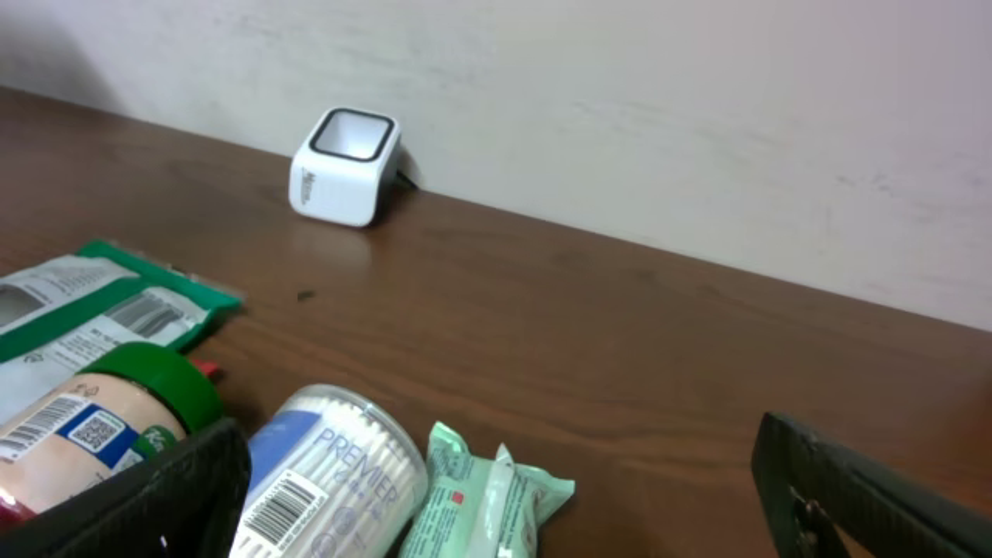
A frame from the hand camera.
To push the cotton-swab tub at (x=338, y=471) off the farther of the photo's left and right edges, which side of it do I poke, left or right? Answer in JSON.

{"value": "left"}

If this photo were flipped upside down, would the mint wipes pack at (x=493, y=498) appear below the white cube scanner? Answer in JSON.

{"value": "no"}

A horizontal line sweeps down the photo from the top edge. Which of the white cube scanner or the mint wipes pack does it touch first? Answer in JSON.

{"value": "the white cube scanner"}

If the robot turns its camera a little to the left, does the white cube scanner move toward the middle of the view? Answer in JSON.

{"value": "yes"}

